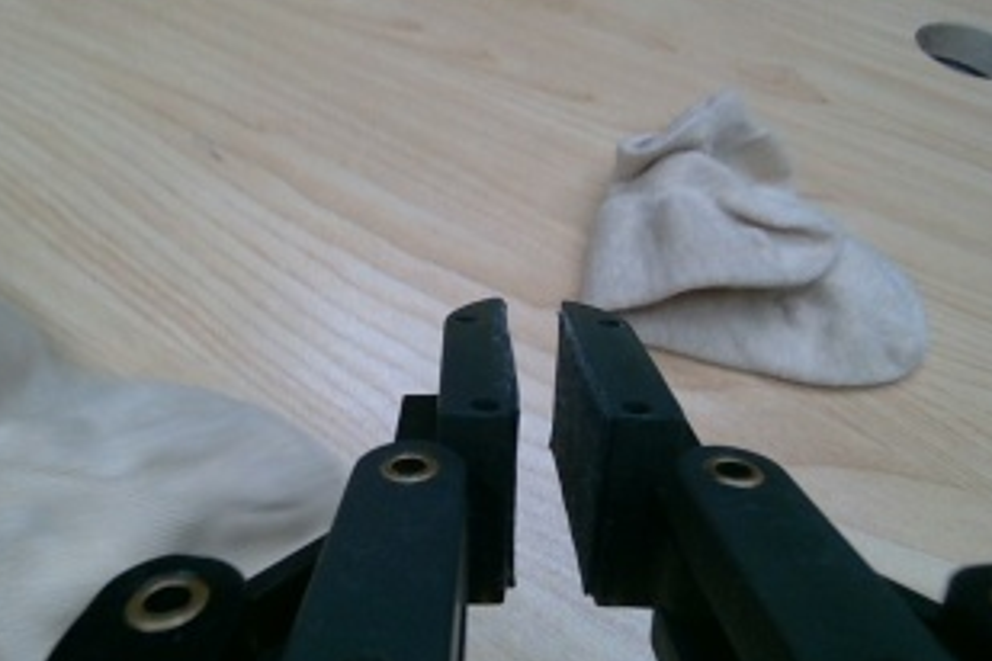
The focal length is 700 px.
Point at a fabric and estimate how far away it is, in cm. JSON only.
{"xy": [746, 287], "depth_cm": 19.1}
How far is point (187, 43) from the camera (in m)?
0.29
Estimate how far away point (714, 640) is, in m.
0.07
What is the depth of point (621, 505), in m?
0.08
